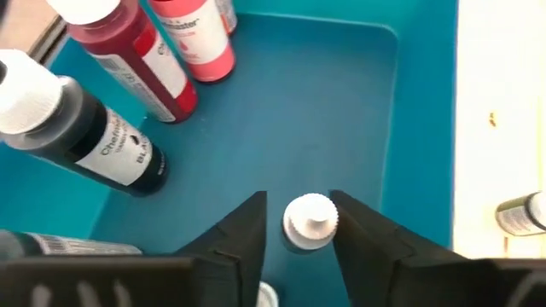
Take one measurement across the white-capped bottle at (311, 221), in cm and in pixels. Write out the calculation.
Real size ≈ 1.6 cm
Endpoints: (282, 221), (337, 221)
Size in pixels = 337 - 282 = 55 px
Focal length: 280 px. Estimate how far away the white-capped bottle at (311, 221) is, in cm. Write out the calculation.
Distance from the camera = focal length · real size / size in pixels = 280 · 1.6 / 55 = 8.1 cm
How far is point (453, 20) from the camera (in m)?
0.123
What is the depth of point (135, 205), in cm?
17.6
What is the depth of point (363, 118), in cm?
18.0
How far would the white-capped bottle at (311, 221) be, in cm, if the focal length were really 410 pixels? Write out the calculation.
Distance from the camera = focal length · real size / size in pixels = 410 · 1.6 / 55 = 11.9 cm
